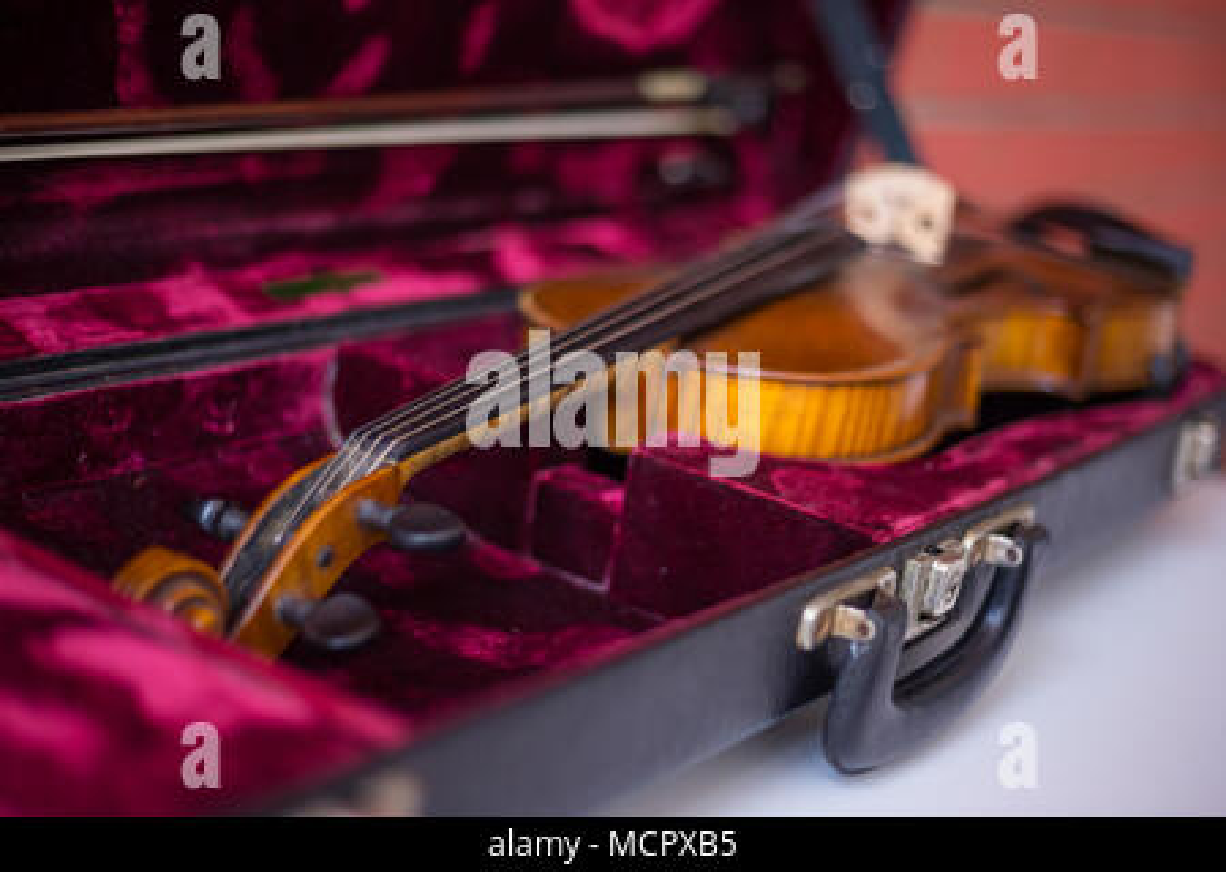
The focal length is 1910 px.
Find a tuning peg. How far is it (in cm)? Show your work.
Position in the image: (415, 527)
Endpoints: (358, 513), (467, 535)
Span in pixels = sqrt((467 - 358)^2 + (535 - 513)^2) = 111 px
Physical span ≈ 2.8 cm
Depth = focal length * physical span / span in pixels = 1910 * 2.8 / 111 = 48.2 cm
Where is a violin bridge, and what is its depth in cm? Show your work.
Position in the image: (900, 208)
Endpoints: (845, 186), (952, 227)
Span in pixels = sqrt((952 - 845)^2 + (227 - 186)^2) = 115 px
Physical span ≈ 4.2 cm
Depth = focal length * physical span / span in pixels = 1910 * 4.2 / 115 = 69.8 cm
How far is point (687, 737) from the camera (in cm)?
48.0
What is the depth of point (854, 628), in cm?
50.2
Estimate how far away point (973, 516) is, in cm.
55.2
